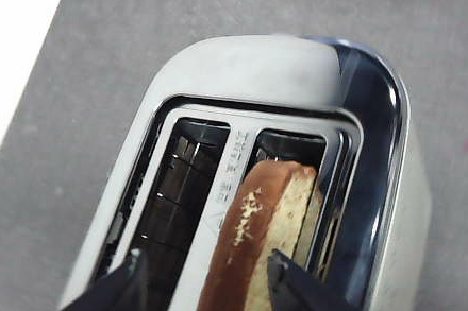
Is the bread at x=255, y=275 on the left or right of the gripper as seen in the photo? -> Right
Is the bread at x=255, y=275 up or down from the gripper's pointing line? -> Down
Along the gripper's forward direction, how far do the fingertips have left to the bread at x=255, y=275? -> Approx. 0.038 meters
